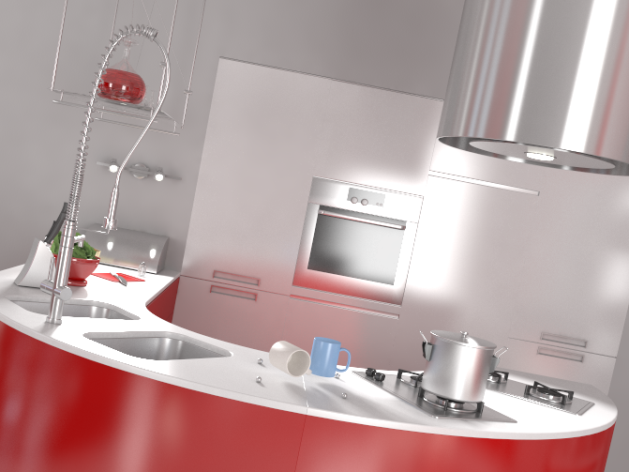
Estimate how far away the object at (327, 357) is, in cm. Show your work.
Endpoints: (310, 357), (350, 357)
Real span ~ 11.7 cm
Apparent span = 350 - 310 = 40 px
Focal length ~ 830 px
Distance = focal length * real span / apparent span = 830 * 11.7 / 40 = 242.8 cm
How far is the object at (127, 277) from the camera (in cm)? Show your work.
Endpoints: (90, 275), (145, 280)
Real span ~ 25.1 cm
Apparent span = sqrt((145 - 90)**2 + (280 - 275)**2) = 55 px
Distance = focal length * real span / apparent span = 830 * 25.1 / 55 = 378.8 cm
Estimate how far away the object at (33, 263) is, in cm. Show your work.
Endpoints: (42, 240), (20, 286)
Real span ~ 18.8 cm
Apparent span = sqrt((42 - 20)**2 + (286 - 240)**2) = 51 px
Distance = focal length * real span / apparent span = 830 * 18.8 / 51 = 306.0 cm
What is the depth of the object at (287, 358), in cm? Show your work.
Endpoints: (270, 347), (309, 368)
Real span ~ 12.3 cm
Apparent span = sqrt((309 - 270)**2 + (368 - 347)**2) = 44 px
Distance = focal length * real span / apparent span = 830 * 12.3 / 44 = 232.0 cm
